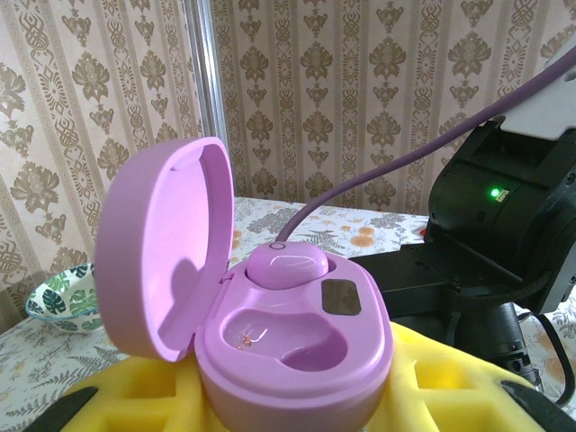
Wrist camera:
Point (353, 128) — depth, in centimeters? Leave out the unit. 73.8
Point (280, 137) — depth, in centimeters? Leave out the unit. 81.0
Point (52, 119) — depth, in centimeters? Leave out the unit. 50.5
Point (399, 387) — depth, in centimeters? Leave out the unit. 6.0
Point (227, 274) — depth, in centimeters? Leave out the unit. 9.1
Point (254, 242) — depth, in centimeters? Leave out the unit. 64.1
